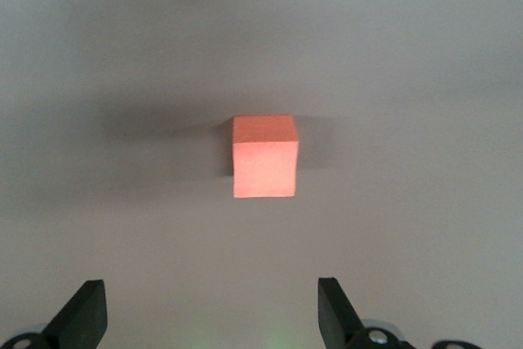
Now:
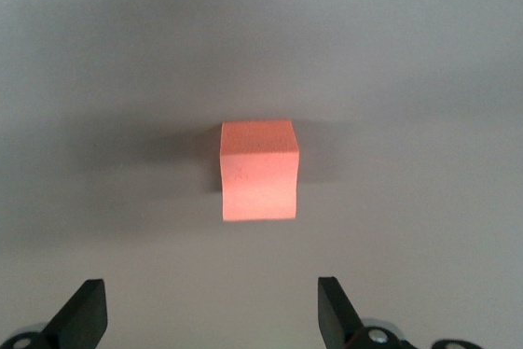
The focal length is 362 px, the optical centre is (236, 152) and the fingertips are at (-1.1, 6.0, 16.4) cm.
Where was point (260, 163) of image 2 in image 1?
[266, 150]
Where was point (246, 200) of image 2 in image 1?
[254, 181]
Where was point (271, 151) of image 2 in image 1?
[276, 140]
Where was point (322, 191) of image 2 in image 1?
[318, 176]
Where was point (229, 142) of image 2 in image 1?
[240, 132]
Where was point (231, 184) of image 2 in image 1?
[241, 167]
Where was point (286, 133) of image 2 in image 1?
[288, 126]
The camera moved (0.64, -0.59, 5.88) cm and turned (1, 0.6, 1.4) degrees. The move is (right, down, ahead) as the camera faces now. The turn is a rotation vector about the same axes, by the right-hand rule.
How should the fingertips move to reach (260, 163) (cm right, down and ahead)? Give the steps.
Match in image 1: (266, 150)
Lens distortion: small
Corrected for the turn = (266, 150) rotated by (-1, -0.6, -1.4) degrees = (262, 156)
Disparity in y = 156 − 163 = -7 px, too small to triangulate
Depth ≈ 27.0 cm
Right of the camera = (x − centre x) × depth / focal length = (260 − 236) × 27.0 / 362 = 1.8 cm
Down from the camera = (y − centre y) × depth / focal length = (163 − 152) × 27.0 / 362 = 0.8 cm
From the fingertips = (right, down, depth) − fingertips = (1.8, 0.8, 27.0) − (-1.1, 6.0, 16.4) = (2.9, -5.2, 10.6) cm
Between the fingers? no
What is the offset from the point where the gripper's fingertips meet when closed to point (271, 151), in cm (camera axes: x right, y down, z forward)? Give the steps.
Match in image 1: (276, 140)
Lens distortion: small
Corrected for the turn = (276, 140) rotated by (-1, -0.6, -1.4) degrees = (272, 145)
Disparity in y = 145 − 151 = -6 px, too small to triangulate
Depth ≈ 26.8 cm
Right of the camera = (x − centre x) × depth / focal length = (271 − 236) × 26.8 / 362 = 2.6 cm
Down from the camera = (y − centre y) × depth / focal length = (151 − 152) × 26.8 / 362 = -0.1 cm
From the fingertips = (right, down, depth) − fingertips = (2.6, -0.1, 26.8) − (-1.1, 6.0, 16.4) = (3.7, -6.1, 10.4) cm
Between the fingers? no
